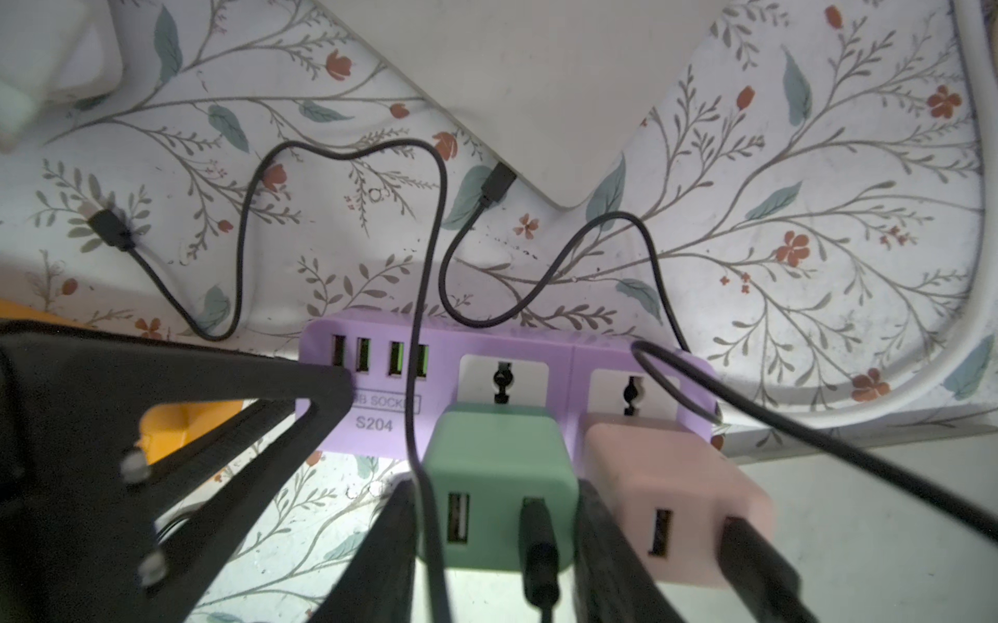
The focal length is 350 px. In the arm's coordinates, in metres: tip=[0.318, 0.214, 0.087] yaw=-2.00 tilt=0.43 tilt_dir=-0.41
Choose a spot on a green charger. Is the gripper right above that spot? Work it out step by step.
Green charger: at (497, 459)
Where the gripper would land: (496, 504)
Error right in the picture: about 0.000 m
Error up in the picture: about 0.014 m
Picture right, in the arm's axes = (cos(yaw), sin(yaw)) = (cos(-2.00), sin(-2.00)) = (-0.416, -0.909)
Picture up, in the arm's axes = (-sin(yaw), cos(yaw)) = (0.909, -0.416)
Move = error right * picture right + error up * picture up = 0.000 * (-0.416, -0.909) + 0.014 * (0.909, -0.416) = (0.013, -0.006) m
New position = tip + move = (0.318, 0.214) + (0.013, -0.006) = (0.331, 0.208) m
Distance to move = sqrt(0.013^2 + (-0.006)^2) = 0.014 m
Lined up (within 0.02 m)? 0.014 < 0.02, so yes
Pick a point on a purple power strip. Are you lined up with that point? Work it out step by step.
Purple power strip: at (562, 350)
Where the gripper would land: (496, 504)
Error right in the picture: about 0.024 m
Error up in the picture: about 0.034 m
Picture right, in the arm's axes = (cos(yaw), sin(yaw)) = (cos(-2.00), sin(-2.00)) = (-0.416, -0.909)
Picture up, in the arm's axes = (-sin(yaw), cos(yaw)) = (0.909, -0.416)
Move = error right * picture right + error up * picture up = 0.024 * (-0.416, -0.909) + 0.034 * (0.909, -0.416) = (0.021, -0.036) m
New position = tip + move = (0.318, 0.214) + (0.021, -0.036) = (0.339, 0.178) m
Distance to move = sqrt(0.021^2 + (-0.036)^2) = 0.042 m
Lined up (within 0.02 m)? 0.042 >= 0.02, so no
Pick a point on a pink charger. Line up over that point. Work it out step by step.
Pink charger: at (670, 485)
Where the gripper would land: (496, 504)
Error right in the picture: about 0.047 m
Error up in the picture: about 0.006 m
Picture right, in the arm's axes = (cos(yaw), sin(yaw)) = (cos(-2.00), sin(-2.00)) = (-0.416, -0.909)
Picture up, in the arm's axes = (-sin(yaw), cos(yaw)) = (0.909, -0.416)
Move = error right * picture right + error up * picture up = 0.047 * (-0.416, -0.909) + 0.006 * (0.909, -0.416) = (-0.014, -0.045) m
New position = tip + move = (0.318, 0.214) + (-0.014, -0.045) = (0.304, 0.169) m
Distance to move = sqrt((-0.014)^2 + (-0.045)^2) = 0.047 m
Lined up already (within 0.02 m)? 0.047 >= 0.02, so no
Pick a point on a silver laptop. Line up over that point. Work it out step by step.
Silver laptop: at (540, 80)
Where the gripper would land: (496, 504)
Error right in the picture: about 0.017 m
Error up in the picture: about 0.139 m
Picture right, in the arm's axes = (cos(yaw), sin(yaw)) = (cos(-2.00), sin(-2.00)) = (-0.416, -0.909)
Picture up, in the arm's axes = (-sin(yaw), cos(yaw)) = (0.909, -0.416)
Move = error right * picture right + error up * picture up = 0.017 * (-0.416, -0.909) + 0.139 * (0.909, -0.416) = (0.119, -0.073) m
New position = tip + move = (0.318, 0.214) + (0.119, -0.073) = (0.437, 0.141) m
Distance to move = sqrt(0.119^2 + (-0.073)^2) = 0.140 m
Lined up already (within 0.02 m)? 0.140 >= 0.02, so no
